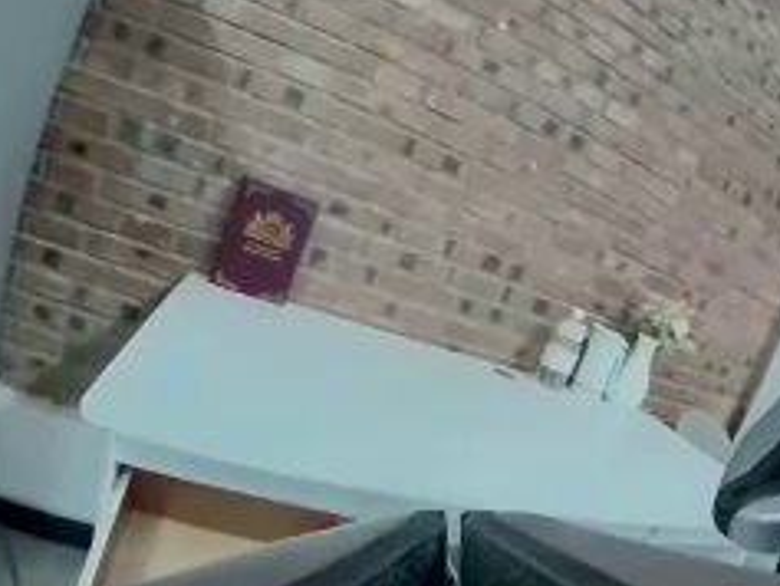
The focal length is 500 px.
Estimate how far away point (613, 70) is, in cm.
114.2
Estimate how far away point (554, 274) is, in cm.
121.5
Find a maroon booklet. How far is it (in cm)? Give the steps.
Pixel: (268, 228)
Edge pixels: (226, 229), (301, 254)
Size in pixels = sqrt((301 - 226)^2 + (254 - 229)^2) = 79 px
True size ≈ 15.4 cm
Distance from the camera = focal length * true size / size in pixels = 500 * 15.4 / 79 = 97.5 cm
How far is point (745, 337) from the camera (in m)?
1.517
